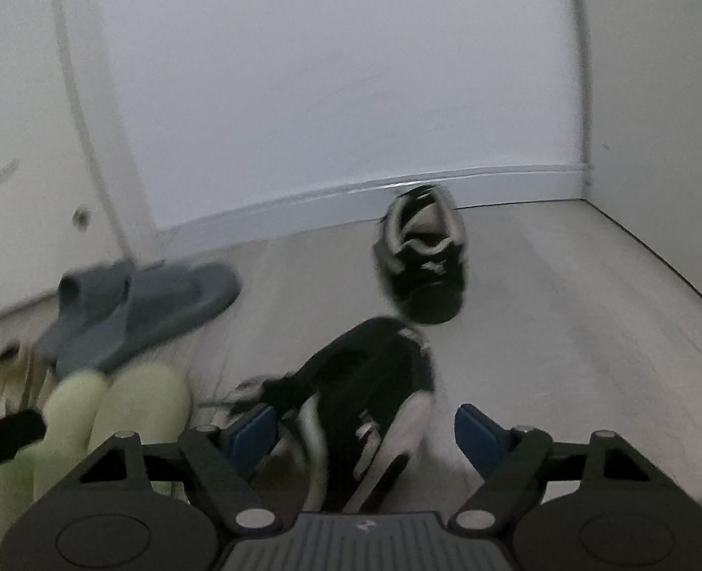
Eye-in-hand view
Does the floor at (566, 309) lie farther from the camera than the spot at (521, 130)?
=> no
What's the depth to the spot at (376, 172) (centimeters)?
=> 54.6 centimeters
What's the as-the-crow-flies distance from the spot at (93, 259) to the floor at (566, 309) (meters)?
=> 0.746 meters
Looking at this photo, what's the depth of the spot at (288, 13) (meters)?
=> 0.412 meters
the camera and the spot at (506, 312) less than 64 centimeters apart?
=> yes
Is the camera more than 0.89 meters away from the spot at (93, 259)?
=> no
